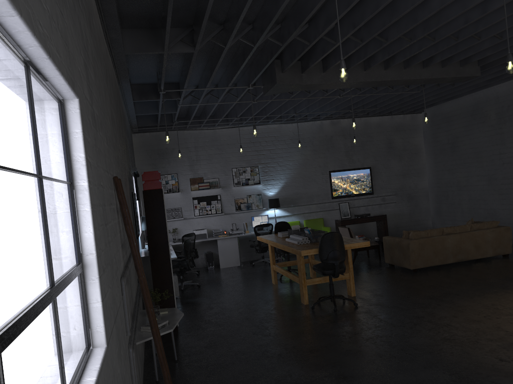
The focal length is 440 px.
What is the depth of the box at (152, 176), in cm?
634.5
